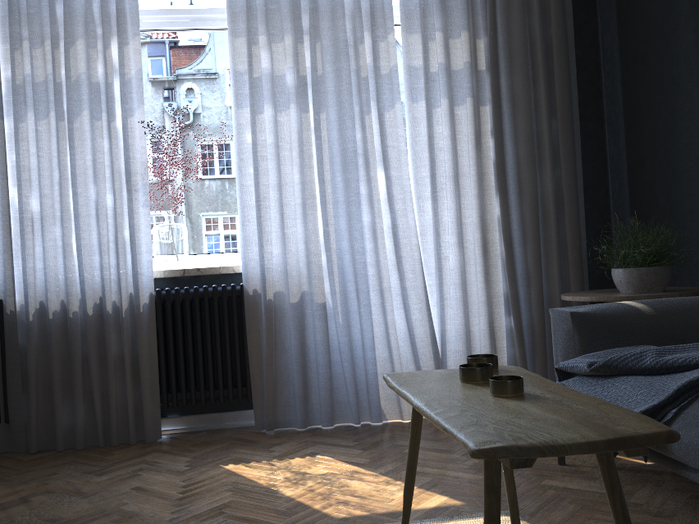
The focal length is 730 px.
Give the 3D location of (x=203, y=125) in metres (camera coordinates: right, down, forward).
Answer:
(-0.80, -0.75, 3.99)

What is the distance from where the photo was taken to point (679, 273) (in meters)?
3.49

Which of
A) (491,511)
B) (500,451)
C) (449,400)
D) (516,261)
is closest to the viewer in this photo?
(500,451)

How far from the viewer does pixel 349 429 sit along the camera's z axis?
3565 mm

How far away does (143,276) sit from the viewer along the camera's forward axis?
3.54 meters

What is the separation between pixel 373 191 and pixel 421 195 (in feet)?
0.88

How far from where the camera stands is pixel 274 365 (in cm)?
364

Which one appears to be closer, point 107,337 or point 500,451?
point 500,451

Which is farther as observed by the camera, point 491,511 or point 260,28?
point 260,28

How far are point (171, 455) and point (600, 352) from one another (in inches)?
75.0

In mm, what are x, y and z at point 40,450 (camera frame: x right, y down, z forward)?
(-1495, 913, 3513)

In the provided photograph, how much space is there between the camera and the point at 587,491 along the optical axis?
8.02 feet

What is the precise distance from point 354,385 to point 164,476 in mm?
1069

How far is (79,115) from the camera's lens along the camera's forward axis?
3.51 metres

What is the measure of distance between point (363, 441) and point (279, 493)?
2.46ft

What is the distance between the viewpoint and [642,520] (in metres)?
2.16

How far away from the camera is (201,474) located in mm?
2931

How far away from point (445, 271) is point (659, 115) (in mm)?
1291

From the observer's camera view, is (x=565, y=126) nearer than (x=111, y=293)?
No

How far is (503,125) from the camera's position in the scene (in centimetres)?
378

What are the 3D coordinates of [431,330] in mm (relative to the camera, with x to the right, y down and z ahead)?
(417, 348, 3727)

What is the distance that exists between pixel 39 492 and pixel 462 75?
9.01 ft

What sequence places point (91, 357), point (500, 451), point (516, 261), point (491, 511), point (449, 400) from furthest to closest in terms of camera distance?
point (516, 261) → point (91, 357) → point (449, 400) → point (491, 511) → point (500, 451)
